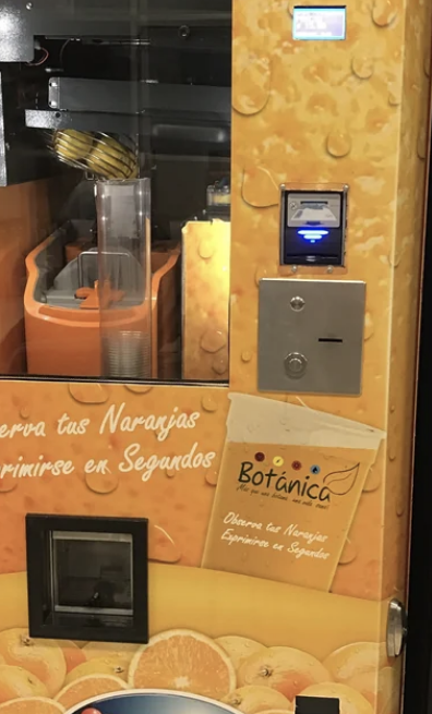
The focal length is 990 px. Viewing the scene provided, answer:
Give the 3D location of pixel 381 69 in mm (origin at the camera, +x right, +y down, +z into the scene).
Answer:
(275, -480, 1647)

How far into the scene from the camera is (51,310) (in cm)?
192

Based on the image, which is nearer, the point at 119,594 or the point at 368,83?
the point at 368,83

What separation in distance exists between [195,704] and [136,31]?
1.28 metres

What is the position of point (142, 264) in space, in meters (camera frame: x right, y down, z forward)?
(-0.14, -0.18, 1.94)

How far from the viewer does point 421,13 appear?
168cm

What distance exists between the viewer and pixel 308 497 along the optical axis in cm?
181

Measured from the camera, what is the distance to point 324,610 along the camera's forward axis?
1859 mm

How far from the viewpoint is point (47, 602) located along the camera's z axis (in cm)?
193

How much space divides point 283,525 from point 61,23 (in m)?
1.00

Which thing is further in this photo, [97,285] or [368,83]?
[97,285]

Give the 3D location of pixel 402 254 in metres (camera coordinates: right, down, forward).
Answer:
(0.32, -0.18, 1.73)

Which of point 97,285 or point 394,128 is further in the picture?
point 97,285

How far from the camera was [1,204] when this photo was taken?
1892 mm

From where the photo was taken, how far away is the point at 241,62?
1660mm

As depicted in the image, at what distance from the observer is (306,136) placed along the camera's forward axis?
1678mm

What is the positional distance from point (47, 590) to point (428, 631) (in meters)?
0.77

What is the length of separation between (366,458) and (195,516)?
333 millimetres

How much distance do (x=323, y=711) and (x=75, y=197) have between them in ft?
3.68

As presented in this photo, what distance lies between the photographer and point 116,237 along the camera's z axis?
1955mm

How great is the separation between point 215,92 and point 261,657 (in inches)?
41.8
